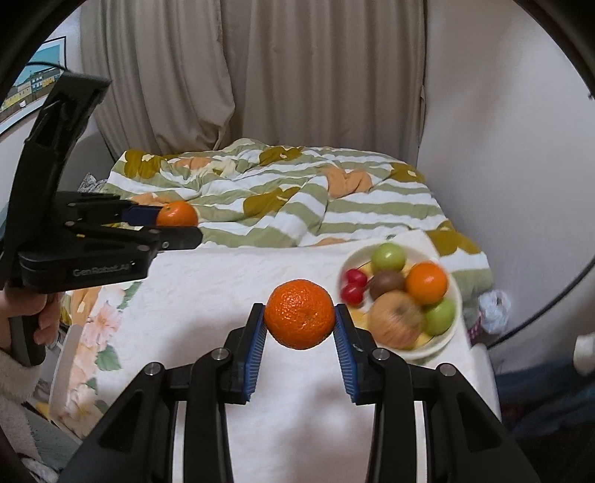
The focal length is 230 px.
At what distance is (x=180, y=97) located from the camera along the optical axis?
0.95m

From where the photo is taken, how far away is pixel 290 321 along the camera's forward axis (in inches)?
3.92

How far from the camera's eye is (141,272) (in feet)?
0.34

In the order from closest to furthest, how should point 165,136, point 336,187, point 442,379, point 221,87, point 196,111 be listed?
point 442,379 → point 336,187 → point 221,87 → point 196,111 → point 165,136

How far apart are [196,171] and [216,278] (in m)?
0.80

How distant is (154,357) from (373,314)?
11.95 inches

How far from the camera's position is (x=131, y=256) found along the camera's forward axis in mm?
95

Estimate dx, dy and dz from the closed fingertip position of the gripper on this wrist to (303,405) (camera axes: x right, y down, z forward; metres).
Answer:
(0.005, 0.140, 0.093)

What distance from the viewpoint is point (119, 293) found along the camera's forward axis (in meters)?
0.33

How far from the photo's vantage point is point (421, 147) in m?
1.10

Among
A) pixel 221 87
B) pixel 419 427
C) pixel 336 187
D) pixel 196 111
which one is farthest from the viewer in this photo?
pixel 196 111

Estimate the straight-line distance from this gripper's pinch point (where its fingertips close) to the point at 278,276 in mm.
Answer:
231

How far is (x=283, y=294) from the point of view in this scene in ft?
0.35

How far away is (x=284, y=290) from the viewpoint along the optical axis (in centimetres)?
10.9

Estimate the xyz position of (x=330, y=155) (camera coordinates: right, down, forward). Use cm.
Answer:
(16.5, -51.5, 110.2)

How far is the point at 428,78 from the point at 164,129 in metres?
1.56

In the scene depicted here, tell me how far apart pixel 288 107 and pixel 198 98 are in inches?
20.82

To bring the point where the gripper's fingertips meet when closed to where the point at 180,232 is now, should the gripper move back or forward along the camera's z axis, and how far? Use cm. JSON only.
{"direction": "forward", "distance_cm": 1.9}

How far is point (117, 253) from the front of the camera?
8.8 cm

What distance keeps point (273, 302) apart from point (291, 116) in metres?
1.37

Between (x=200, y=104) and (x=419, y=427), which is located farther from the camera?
(x=200, y=104)

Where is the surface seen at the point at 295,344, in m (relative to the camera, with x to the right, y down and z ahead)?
(-0.001, 0.042, 0.100)

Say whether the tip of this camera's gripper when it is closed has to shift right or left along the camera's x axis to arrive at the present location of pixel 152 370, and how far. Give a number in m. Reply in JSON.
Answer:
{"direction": "left", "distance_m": 0.052}

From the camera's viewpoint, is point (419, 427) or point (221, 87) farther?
point (221, 87)

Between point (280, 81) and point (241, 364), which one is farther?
point (280, 81)

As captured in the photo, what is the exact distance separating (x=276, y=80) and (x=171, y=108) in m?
0.63

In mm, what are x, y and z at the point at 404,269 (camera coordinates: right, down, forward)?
(177, 26, 351)
